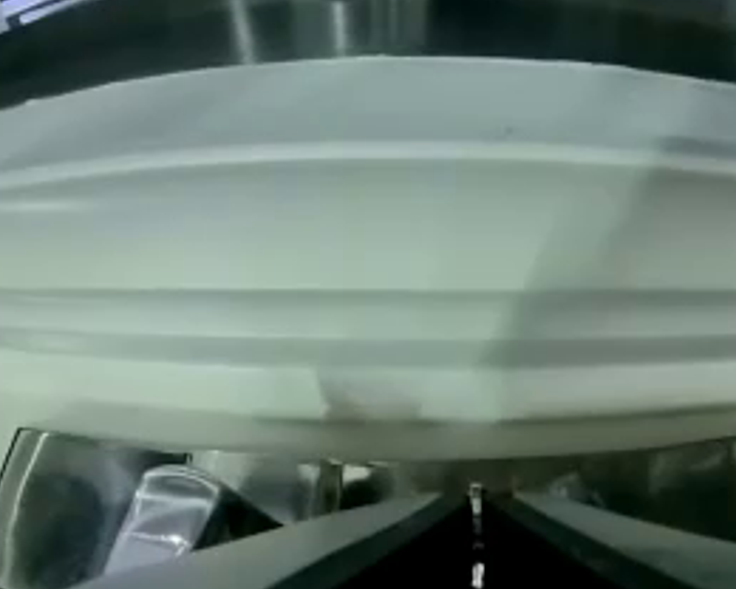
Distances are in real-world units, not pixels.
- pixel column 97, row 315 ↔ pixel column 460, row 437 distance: 0.142 m
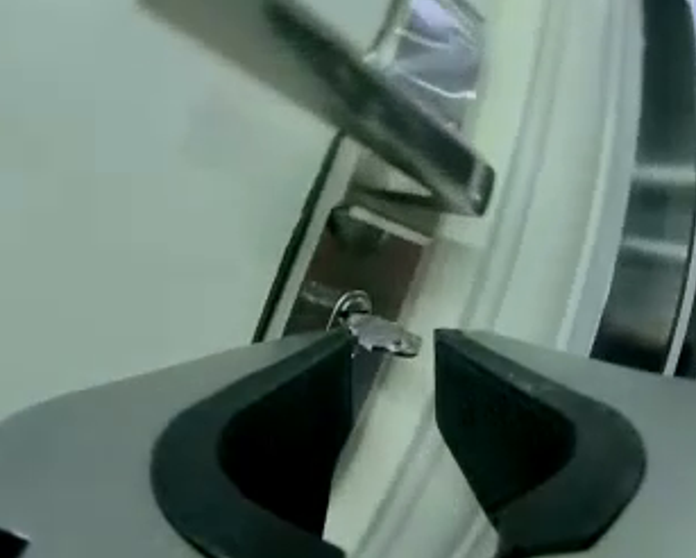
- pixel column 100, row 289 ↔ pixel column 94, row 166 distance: 0.041 m
